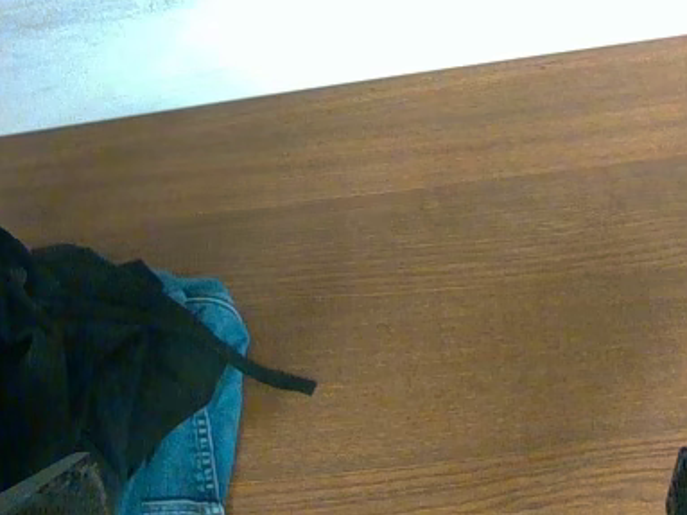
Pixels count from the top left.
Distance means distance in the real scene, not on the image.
Give an estimate of the distance between the spot at (x=271, y=286) and the spot at (x=587, y=497).

29.4 centimeters

What's the spatial distance between the spot at (x=603, y=101) and the spot at (x=225, y=393)?

42.2 centimeters

From where this photo was taken, how far away is the spot at (x=625, y=406)?

38.8 centimeters

